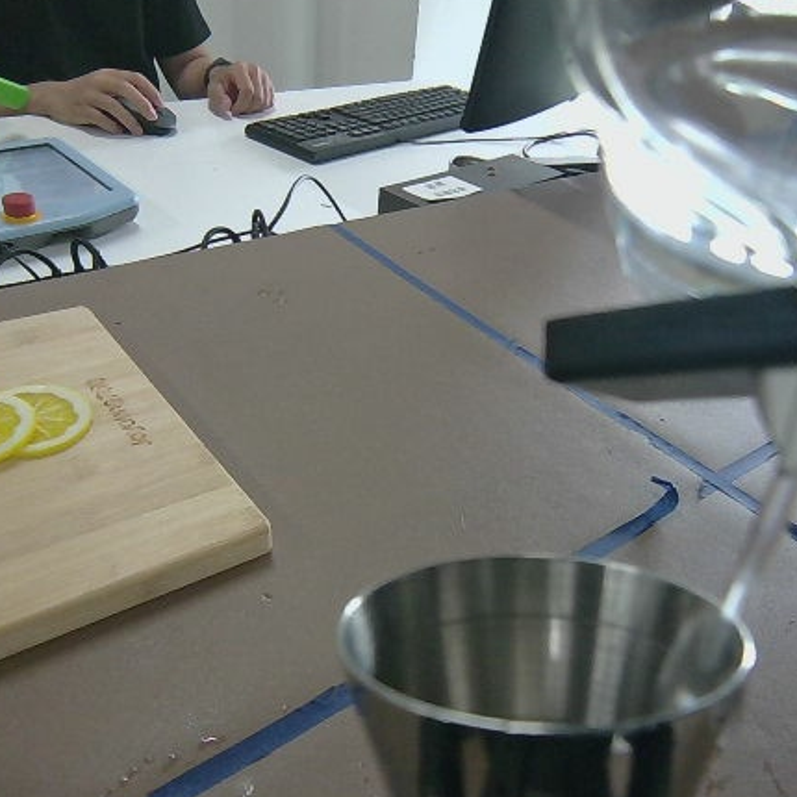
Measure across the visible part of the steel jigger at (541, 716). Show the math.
Physical span ≈ 6.3 cm
Opposite edges: (360, 716), (733, 716)
Span in the image = 733 − 360 = 373 px
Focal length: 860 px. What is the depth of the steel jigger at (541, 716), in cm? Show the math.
Distance from the camera = focal length × physical span ÷ span in the image = 860 × 6.3 ÷ 373 = 14.5 cm
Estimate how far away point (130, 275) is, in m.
0.610
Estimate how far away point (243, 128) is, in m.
1.220
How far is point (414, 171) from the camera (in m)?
1.157
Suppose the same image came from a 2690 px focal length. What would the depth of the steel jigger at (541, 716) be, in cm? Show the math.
Distance from the camera = focal length × physical span ÷ span in the image = 2690 × 6.3 ÷ 373 = 45.4 cm
